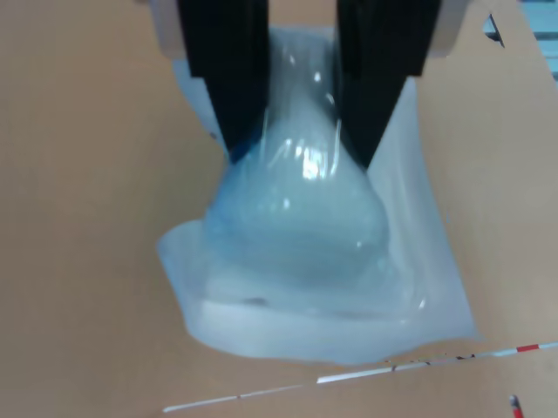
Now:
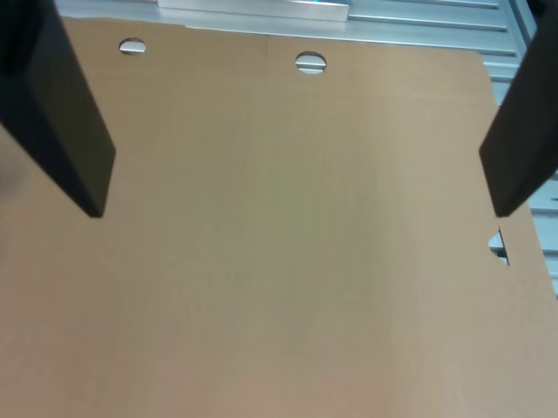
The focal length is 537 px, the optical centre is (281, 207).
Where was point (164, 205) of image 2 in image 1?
[148, 15]
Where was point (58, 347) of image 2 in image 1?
[70, 165]
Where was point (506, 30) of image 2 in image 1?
out of view
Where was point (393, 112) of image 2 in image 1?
out of view
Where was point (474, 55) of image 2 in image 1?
out of view
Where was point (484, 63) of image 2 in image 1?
out of view
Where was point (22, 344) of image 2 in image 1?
[27, 167]
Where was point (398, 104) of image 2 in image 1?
out of view
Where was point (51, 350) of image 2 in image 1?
[63, 170]
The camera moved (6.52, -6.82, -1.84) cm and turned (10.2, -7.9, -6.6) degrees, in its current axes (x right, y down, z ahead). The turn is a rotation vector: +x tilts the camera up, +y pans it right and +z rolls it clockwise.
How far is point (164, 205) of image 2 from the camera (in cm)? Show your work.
Match in image 1: (148, 15)
Lens distortion: small
Corrected for the turn = (148, 15) rotated by (-10.2, 7.9, 6.6) degrees = (245, 111)
Disparity in y = 111 - 205 = -94 px
Pixels from centre = 111 - 207 = -96 px
Depth = (focal length · move down - pixels from centre · move ahead) / disparity = (537 · (-6.82) - (-96) · (-1.84)) / (-94) = (-3662.34 - 176.64) / (-94) = -3838.98 / (-94) = 40.8 cm
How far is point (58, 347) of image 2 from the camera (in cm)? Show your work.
Match in image 1: (70, 165)
Lens distortion: small
Corrected for the turn = (70, 165) rotated by (-10.2, 7.9, 6.6) degrees = (152, 242)
Disparity in y = 242 - 347 = -105 px
Pixels from centre = 242 - 207 = 35 px
Depth = (focal length · move down - pixels from centre · move ahead) / disparity = (537 · (-6.82) - 35 · (-1.84)) / (-105) = (-3662.34 - (-64.4)) / (-105) = -3597.94 / (-105) = 34.3 cm
